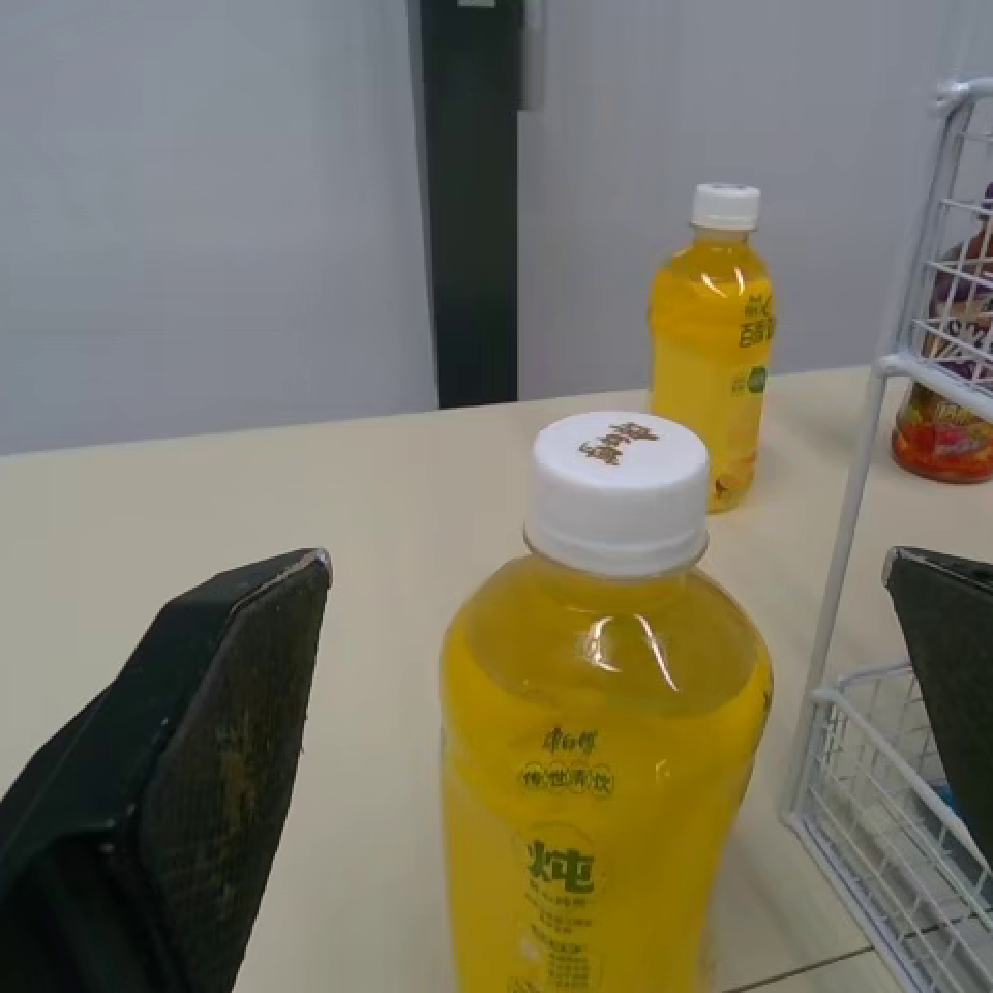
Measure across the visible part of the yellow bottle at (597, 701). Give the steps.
Real span ~ 5.8 cm
Endpoints: (441, 701), (770, 701)
Span in the image = 770 - 441 = 329 px
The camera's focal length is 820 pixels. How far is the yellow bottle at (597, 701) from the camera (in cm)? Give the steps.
Distance from the camera = focal length * real span / span in the image = 820 * 5.8 / 329 = 14.5 cm
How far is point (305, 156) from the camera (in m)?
0.57
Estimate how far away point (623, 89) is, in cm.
61.5
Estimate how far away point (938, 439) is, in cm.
45.1
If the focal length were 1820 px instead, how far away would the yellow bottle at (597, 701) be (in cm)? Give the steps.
Distance from the camera = focal length * real span / span in the image = 1820 * 5.8 / 329 = 32.1 cm
